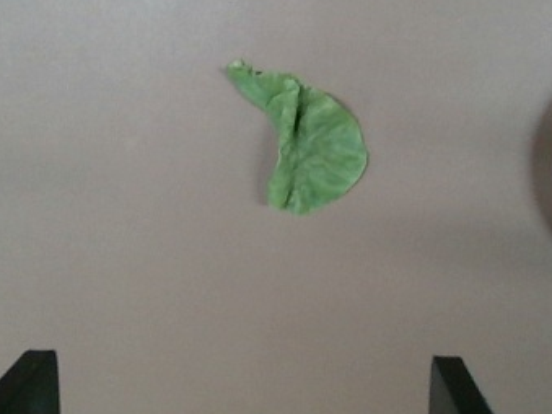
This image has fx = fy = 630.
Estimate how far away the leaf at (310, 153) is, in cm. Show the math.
Real size: about 11.7 cm
Opposite edges: (285, 74), (326, 203)
Apparent size = sqrt((326 - 285)^2 + (203 - 74)^2) = 135 px
Distance = focal length * real size / apparent size = 630 * 11.7 / 135 = 54.6 cm
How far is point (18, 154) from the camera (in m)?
0.570
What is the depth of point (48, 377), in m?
0.143
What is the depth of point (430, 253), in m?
0.556
